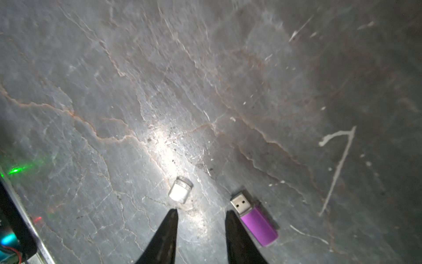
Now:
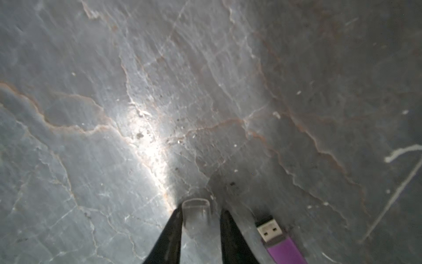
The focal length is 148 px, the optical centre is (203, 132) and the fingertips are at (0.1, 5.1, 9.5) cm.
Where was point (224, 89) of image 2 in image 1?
[197, 106]
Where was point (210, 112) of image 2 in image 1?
[190, 121]
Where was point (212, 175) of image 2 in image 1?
[196, 164]
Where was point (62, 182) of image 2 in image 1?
[104, 174]
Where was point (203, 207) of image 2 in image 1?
[192, 188]
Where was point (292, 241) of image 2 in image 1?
[258, 212]
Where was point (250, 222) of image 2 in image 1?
[227, 198]
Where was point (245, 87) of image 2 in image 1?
[209, 103]
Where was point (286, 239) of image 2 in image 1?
[253, 209]
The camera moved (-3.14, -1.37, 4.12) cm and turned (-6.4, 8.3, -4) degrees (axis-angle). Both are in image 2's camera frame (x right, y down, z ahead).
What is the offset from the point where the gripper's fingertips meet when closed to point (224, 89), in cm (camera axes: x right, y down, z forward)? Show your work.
Match in image 1: (197, 106)
Lens distortion: small
Without the rotation = (197, 106) rotated by (6.4, -8.3, 4) degrees = (177, 87)
Parallax in x = 177 − 224 = -47 px
Pixels from centre = 177 − 203 = -26 px
Depth = (focal length × move right − pixels from centre × move ahead) / parallax = (148 × (-3.14) − (-26) × 4.12) / (-47) = (-464.72 − (-107.12)) / (-47) = -357.6 / (-47) = 7.6 cm
Right of the camera ≈ 1.1 cm
Down from the camera ≈ -2.0 cm
Offset = (right, down, depth) − fingertips = (1.1, -2.0, 7.6) − (0.1, 5.1, 9.5) = (1.0, -7.1, -1.9) cm
Between the fingers? no
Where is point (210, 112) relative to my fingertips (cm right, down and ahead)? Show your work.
Match in image 1: (190, 121)
Lens distortion: small
Without the rotation = (190, 121) rotated by (6.4, -8.3, 4) degrees = (169, 102)
Parallax in x = 169 − 210 = -41 px
Pixels from centre = 169 − 203 = -34 px
Depth = (focal length × move right − pixels from centre × move ahead) / parallax = (148 × (-3.14) − (-34) × 4.12) / (-41) = (-464.72 − (-140.08)) / (-41) = -324.64 / (-41) = 7.9 cm
Right of the camera = (x − centre x) × depth / focal length = (210 − 203) × 7.9 / 148 = 0.4 cm
Down from the camera = (y − centre y) × depth / focal length = (112 − 132) × 7.9 / 148 = -1.1 cm
Offset = (right, down, depth) − fingertips = (0.4, -1.1, 7.9) − (0.1, 5.1, 9.5) = (0.3, -6.2, -1.6) cm
Between the fingers? no
